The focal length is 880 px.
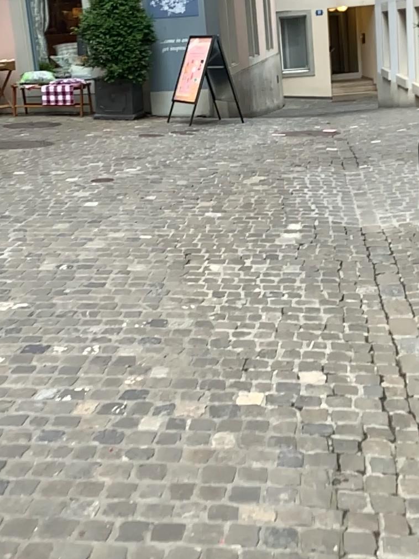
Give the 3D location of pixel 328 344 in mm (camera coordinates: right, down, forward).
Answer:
(512, 277, 3781)

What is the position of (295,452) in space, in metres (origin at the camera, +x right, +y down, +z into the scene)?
(0.29, 0.57, 2.97)

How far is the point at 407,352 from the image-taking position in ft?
12.0

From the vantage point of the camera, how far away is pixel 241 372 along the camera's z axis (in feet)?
11.7

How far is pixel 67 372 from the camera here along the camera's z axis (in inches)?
142

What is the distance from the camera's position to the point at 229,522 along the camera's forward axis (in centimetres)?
261

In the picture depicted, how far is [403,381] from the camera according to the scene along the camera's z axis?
11.2 ft

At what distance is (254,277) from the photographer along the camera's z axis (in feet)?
15.1

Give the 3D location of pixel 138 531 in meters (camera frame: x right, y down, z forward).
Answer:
(-0.20, 0.70, 2.58)

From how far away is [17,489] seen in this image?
2.81 m

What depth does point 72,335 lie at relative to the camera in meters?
3.96

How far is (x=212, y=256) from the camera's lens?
195 inches
